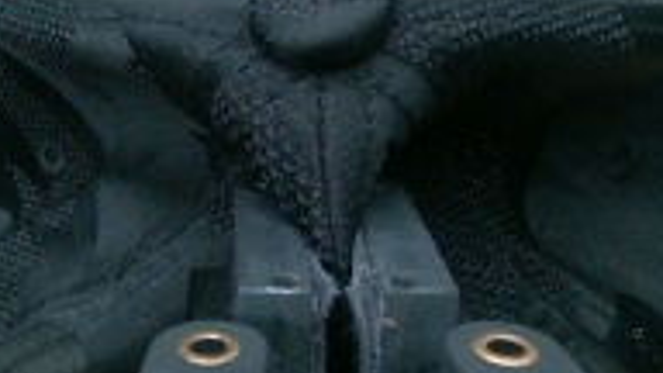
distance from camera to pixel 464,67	0.098 metres
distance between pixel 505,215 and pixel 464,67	0.035 metres
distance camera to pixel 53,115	0.121 metres
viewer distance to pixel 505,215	0.125 metres
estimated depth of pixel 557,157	0.124 metres
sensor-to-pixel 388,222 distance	0.096 metres
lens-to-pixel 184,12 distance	0.109 metres
